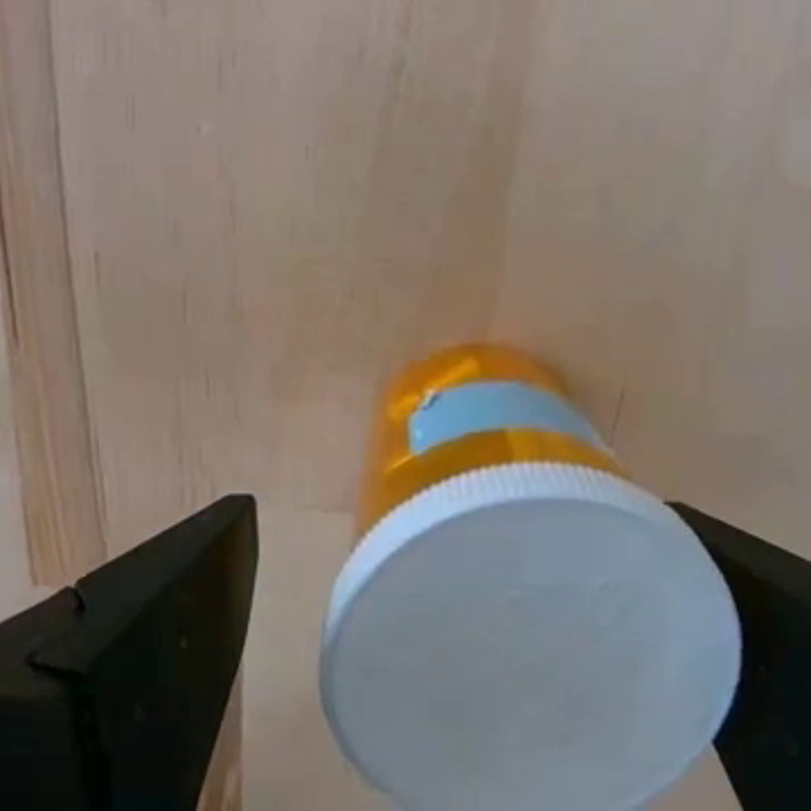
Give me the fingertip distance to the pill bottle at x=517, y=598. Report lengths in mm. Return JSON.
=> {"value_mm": 40}
